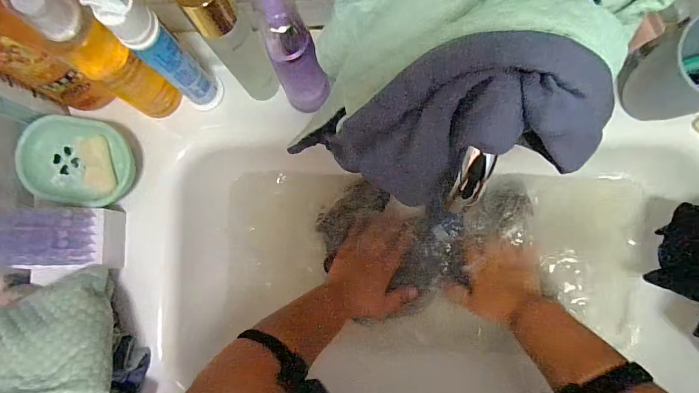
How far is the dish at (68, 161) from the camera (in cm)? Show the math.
Edge pixels: (14, 160), (136, 161)
Real size ≈ 14.7 cm
Size in the image = √((136 - 14)² + (161 - 160)²) = 122 px
Focal length ≈ 360 px
Depth = focal length × real size / size in the image = 360 × 14.7 / 122 = 43.4 cm
